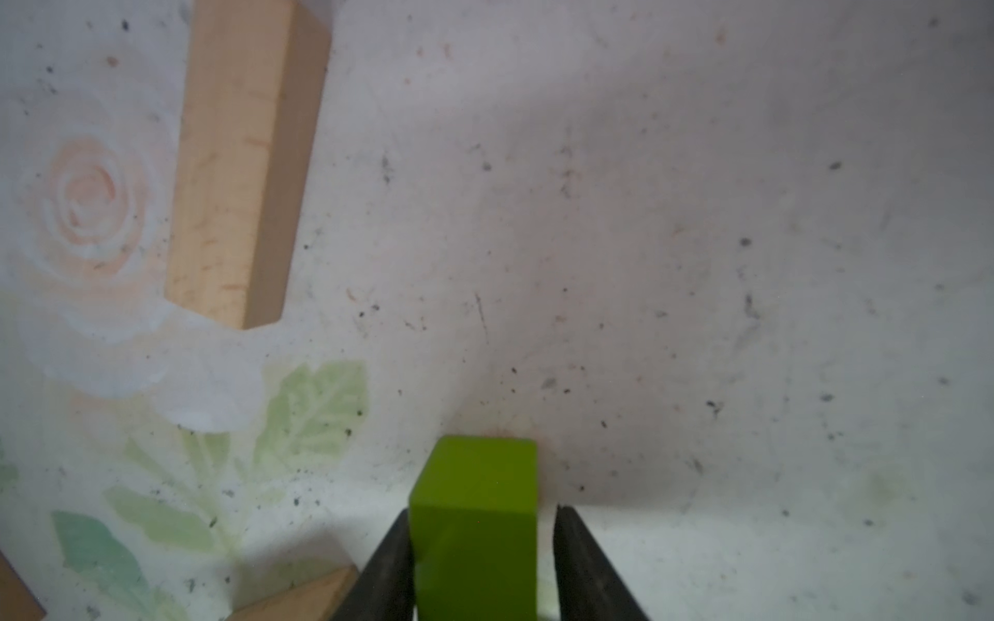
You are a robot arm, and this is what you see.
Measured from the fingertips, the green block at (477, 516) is 2 cm away.
